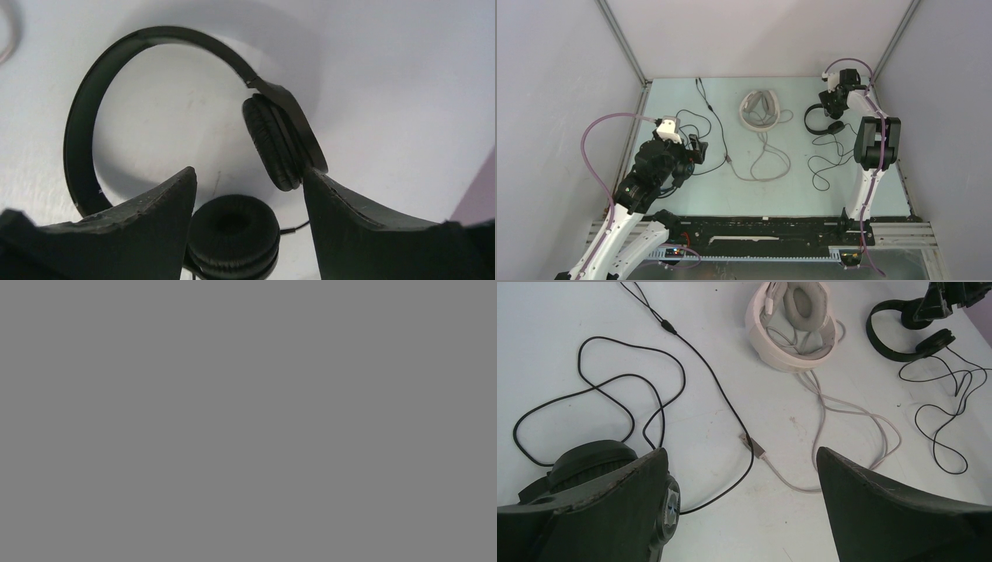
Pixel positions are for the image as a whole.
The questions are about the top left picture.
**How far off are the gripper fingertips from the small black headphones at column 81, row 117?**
5 in.

